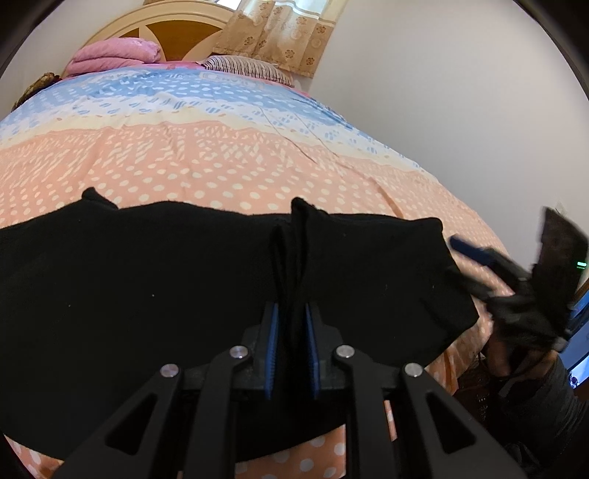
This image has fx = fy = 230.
Where in the image do you see a striped pillow, and how far from the camera (in centimeters)? (Use "unknown" if it's out of view.)

(246, 68), 104.5 centimeters

Where in the image can you see any garment? (Use "unknown" if it's out of view.)

(423, 270)

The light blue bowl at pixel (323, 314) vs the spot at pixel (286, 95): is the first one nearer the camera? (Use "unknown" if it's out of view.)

unknown

